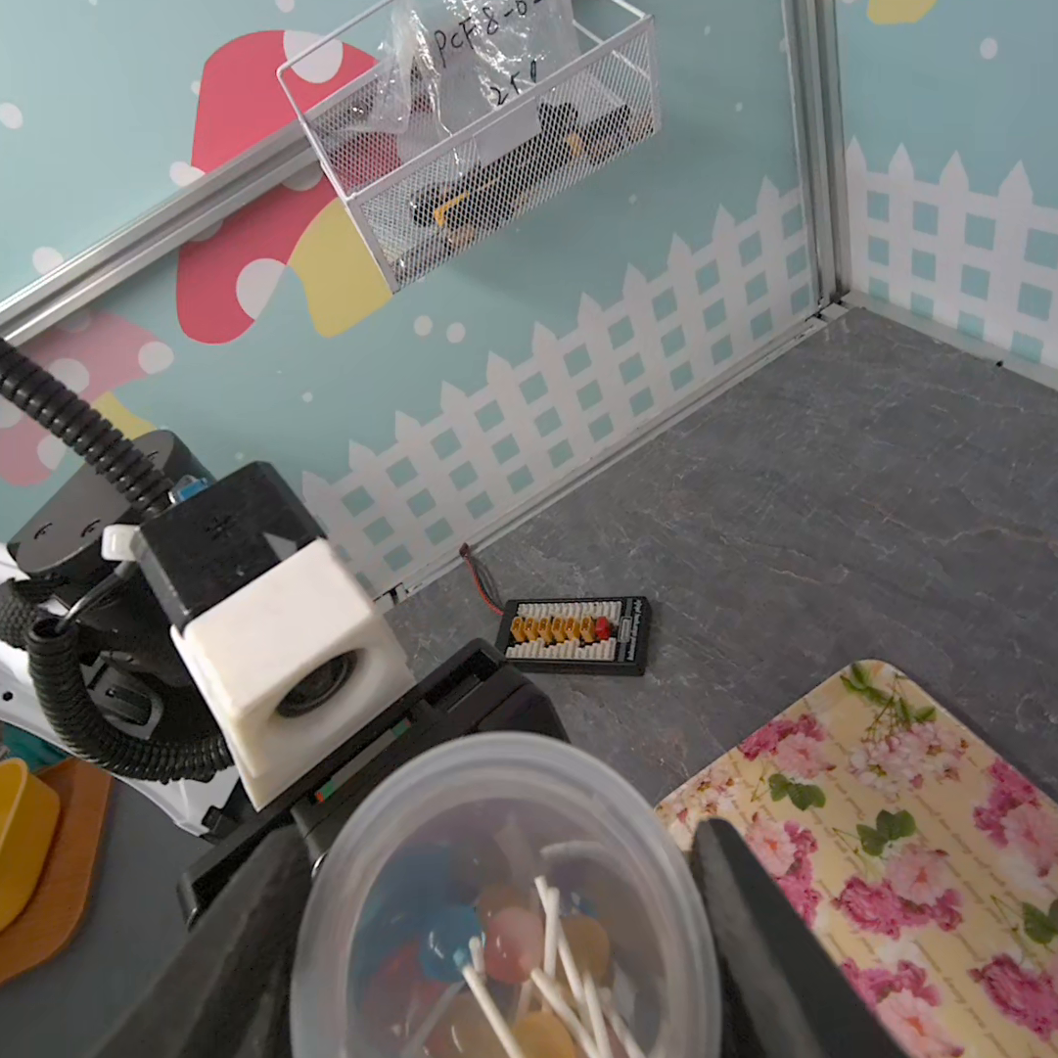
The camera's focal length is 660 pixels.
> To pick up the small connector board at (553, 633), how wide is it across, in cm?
Around 6.8 cm
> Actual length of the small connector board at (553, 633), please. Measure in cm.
Around 14.1 cm
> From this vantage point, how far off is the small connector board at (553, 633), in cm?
Around 61.5 cm
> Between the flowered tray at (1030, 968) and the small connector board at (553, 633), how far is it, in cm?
Around 37.0 cm
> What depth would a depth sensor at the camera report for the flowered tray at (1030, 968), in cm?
Around 35.3 cm
